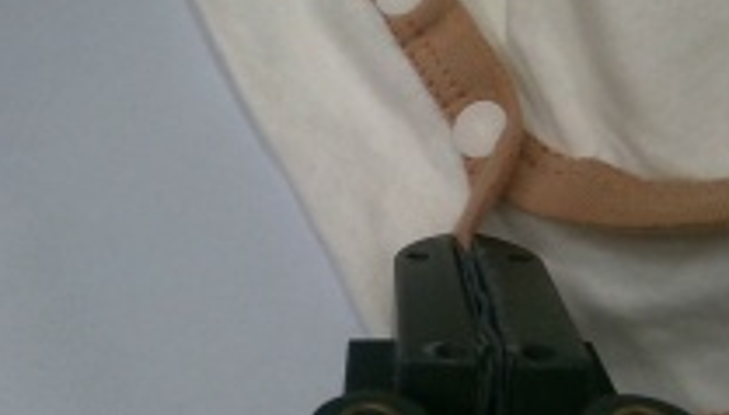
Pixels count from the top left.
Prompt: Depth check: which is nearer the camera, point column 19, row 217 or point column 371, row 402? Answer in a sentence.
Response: The nearer to the camera, of point column 19, row 217 and point column 371, row 402, is point column 371, row 402.

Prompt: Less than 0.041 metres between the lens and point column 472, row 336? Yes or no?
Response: No.

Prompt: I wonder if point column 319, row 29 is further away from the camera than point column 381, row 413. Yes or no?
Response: Yes.

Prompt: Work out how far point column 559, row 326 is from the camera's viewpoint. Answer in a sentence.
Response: Point column 559, row 326 has a depth from the camera of 0.078 metres.

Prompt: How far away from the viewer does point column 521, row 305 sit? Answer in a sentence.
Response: Judging by eye, point column 521, row 305 is 0.082 metres from the camera.

